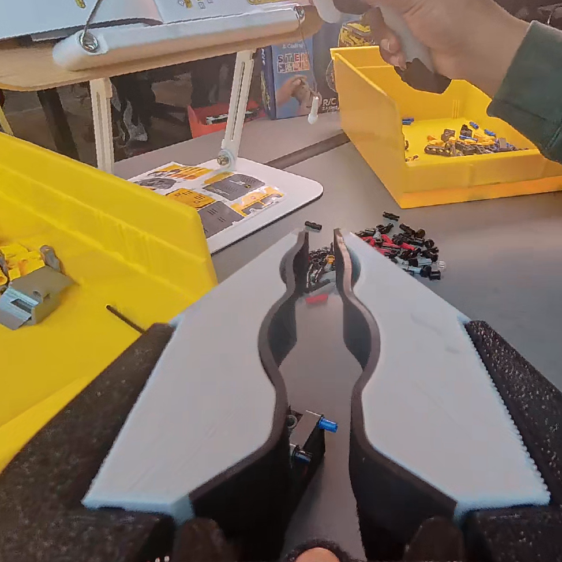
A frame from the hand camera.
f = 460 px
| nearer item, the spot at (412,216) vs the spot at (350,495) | spot at (350,495) |
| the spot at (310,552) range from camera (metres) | 0.056 |
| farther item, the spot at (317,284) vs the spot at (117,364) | spot at (317,284) |
